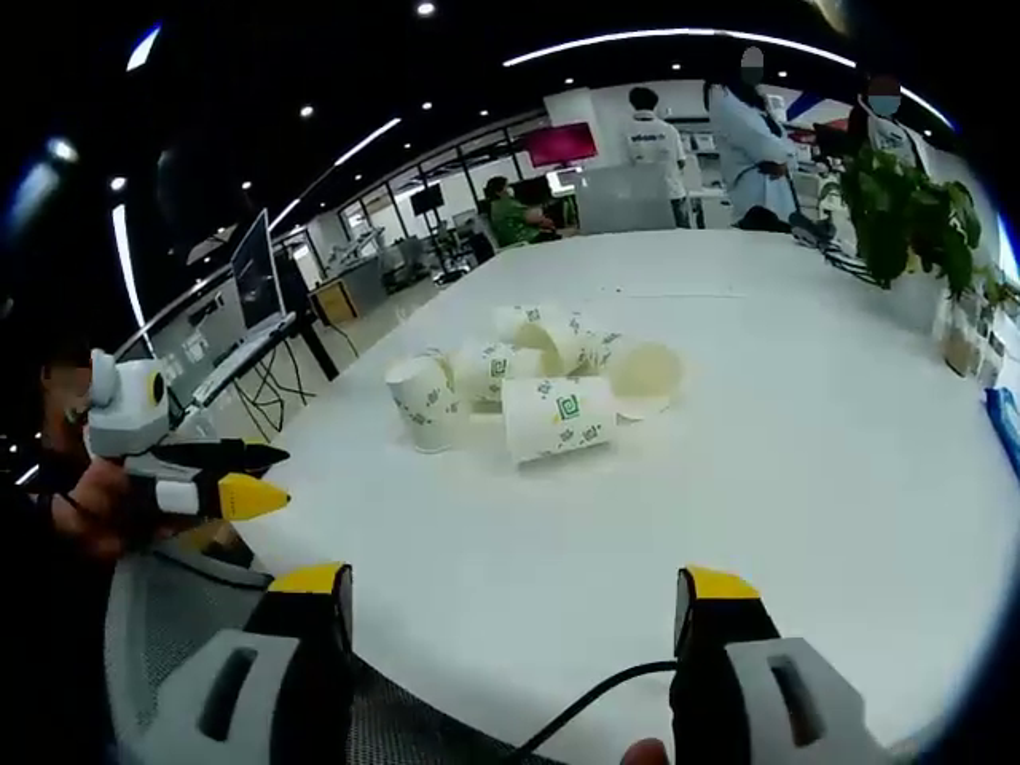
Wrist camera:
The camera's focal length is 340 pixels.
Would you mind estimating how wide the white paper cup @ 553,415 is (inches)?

The white paper cup @ 553,415 has a width of 2 in.

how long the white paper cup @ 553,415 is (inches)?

The object referred to as the white paper cup @ 553,415 is roughly 3 in long.

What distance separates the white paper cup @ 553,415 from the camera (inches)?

The image puts the white paper cup @ 553,415 at a depth of 10 in.

